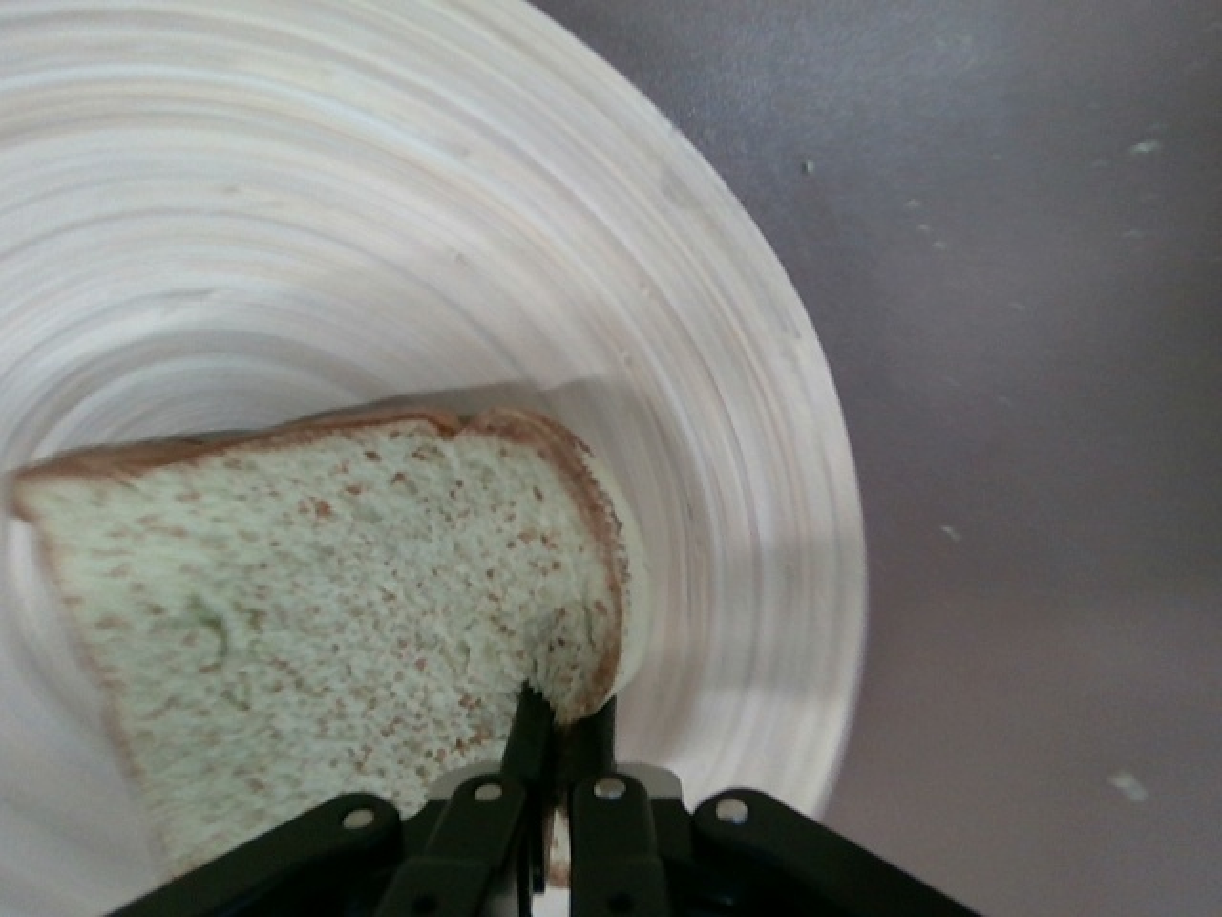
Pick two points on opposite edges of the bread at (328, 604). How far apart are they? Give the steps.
True size ≈ 13.2 cm
Endpoints: (94, 672), (633, 516)
Apparent size = sqrt((633 - 94)^2 + (672 - 516)^2) = 561 px
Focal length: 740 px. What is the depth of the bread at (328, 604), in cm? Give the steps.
Depth = focal length * true size / apparent size = 740 * 13.2 / 561 = 17.4 cm
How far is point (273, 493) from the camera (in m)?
0.159
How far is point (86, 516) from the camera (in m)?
0.164
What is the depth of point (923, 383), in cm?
19.3
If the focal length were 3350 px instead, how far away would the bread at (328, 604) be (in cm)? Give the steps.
Depth = focal length * true size / apparent size = 3350 * 13.2 / 561 = 78.8 cm
